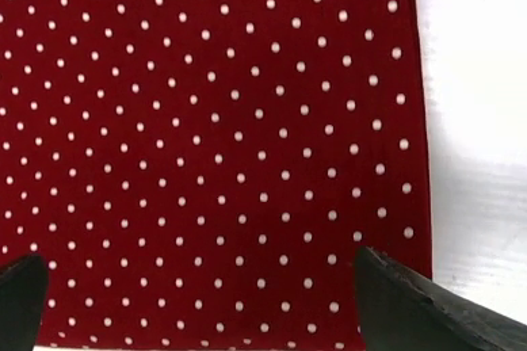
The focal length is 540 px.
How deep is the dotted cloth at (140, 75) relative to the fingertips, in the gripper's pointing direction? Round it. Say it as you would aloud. Eleven centimetres
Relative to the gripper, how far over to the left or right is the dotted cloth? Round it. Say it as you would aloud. Left by three centimetres
